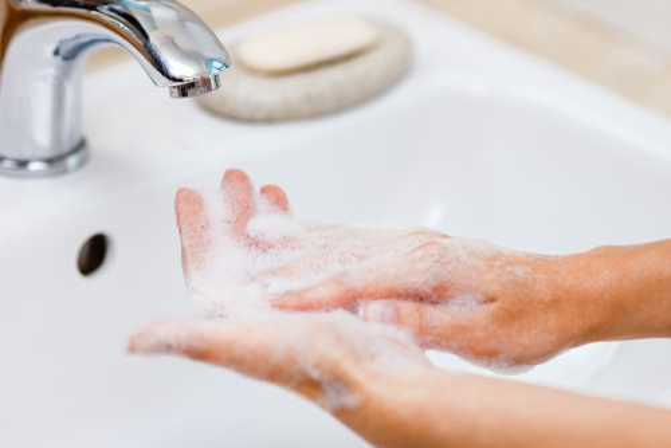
- closer one (the spot at (313, 368), the bar of soap at (306, 44)): spot at (313, 368)
- closer one (the spot at (565, 333), the stone soap dish at (309, 69)): spot at (565, 333)
- closer one (the sink drain hole at (93, 254), the spot at (281, 279)): spot at (281, 279)
- sensor-to-spot at (99, 6) distance (cm): 45.7
- the stone soap dish at (309, 69) to the bar of soap at (306, 44) dist (cm): 1.4
